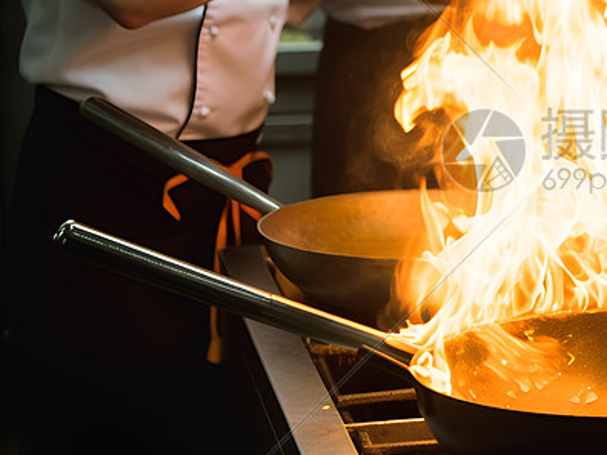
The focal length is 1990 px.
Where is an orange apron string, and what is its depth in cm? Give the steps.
Pixel: (222, 235)
Edges: (214, 365), (222, 165)
Apparent size = √((222 − 214)² + (365 − 165)²) = 200 px
Actual size ≈ 24.9 cm
Distance from the camera = focal length × actual size / apparent size = 1990 × 24.9 / 200 = 247.8 cm
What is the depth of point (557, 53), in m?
2.396
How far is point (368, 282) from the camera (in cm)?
192.6
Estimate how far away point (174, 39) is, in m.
2.434
